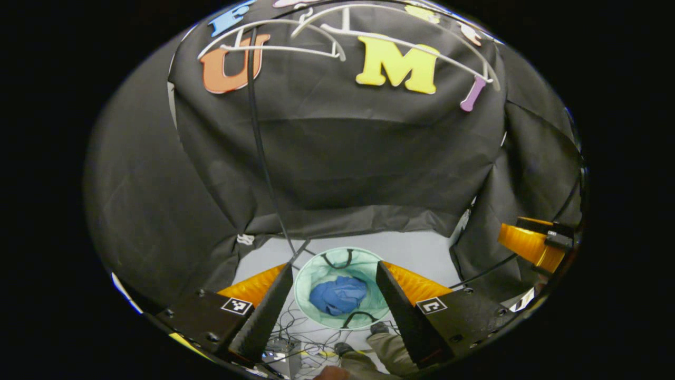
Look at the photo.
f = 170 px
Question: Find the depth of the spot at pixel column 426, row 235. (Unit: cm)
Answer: I'd say 102.1 cm.

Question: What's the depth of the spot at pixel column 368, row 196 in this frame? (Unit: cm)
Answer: Depth: 84.0 cm.

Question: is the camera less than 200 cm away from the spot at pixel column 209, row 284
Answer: Yes.

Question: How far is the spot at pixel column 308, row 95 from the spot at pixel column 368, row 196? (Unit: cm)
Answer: Around 59.5 cm, point to point.

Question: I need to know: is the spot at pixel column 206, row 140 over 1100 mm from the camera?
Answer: No.

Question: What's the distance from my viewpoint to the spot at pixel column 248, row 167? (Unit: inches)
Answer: 26.1 in, roughly.

